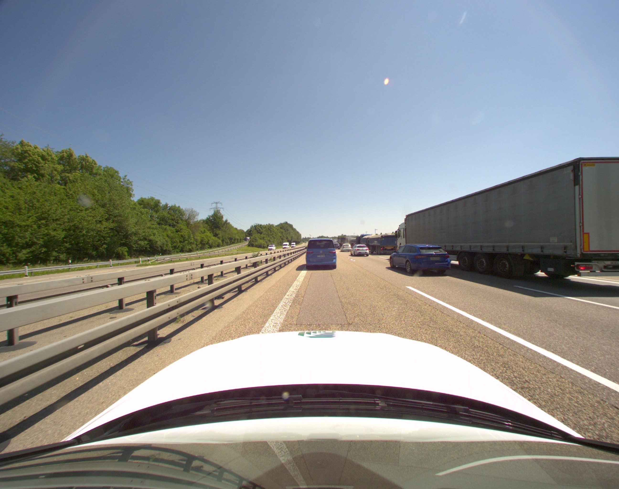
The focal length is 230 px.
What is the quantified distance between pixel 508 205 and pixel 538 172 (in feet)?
5.35

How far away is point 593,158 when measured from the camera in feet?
22.4

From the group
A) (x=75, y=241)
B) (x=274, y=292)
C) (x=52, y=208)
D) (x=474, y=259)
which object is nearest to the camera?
(x=274, y=292)

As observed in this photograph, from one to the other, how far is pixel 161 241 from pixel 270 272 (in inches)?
2065

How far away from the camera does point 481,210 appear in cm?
1099

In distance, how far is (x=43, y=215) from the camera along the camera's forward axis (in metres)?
29.7

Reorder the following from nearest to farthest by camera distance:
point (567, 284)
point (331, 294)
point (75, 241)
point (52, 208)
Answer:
point (331, 294) → point (567, 284) → point (52, 208) → point (75, 241)

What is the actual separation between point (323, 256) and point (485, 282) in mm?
7617

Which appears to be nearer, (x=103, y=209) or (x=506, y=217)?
(x=506, y=217)

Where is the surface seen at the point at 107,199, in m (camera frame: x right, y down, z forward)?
(-33.72, -7.00, 37.80)

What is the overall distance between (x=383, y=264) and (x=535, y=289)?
9.70 m

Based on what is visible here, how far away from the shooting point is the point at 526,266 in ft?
29.8

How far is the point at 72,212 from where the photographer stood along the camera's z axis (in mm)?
30656

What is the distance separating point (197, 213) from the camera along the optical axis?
7461 centimetres

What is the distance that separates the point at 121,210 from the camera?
3879 cm

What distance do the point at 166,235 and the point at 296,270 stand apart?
189ft

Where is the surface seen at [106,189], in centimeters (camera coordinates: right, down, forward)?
(-3363, -852, 3761)

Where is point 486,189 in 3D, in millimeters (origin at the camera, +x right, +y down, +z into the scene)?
(7929, -2450, 10646)

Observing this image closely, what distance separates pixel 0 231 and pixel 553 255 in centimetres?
4488

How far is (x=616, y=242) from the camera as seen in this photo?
6.68 metres

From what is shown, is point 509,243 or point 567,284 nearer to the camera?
point 567,284

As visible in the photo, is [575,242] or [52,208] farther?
[52,208]

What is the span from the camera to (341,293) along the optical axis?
23.3 feet
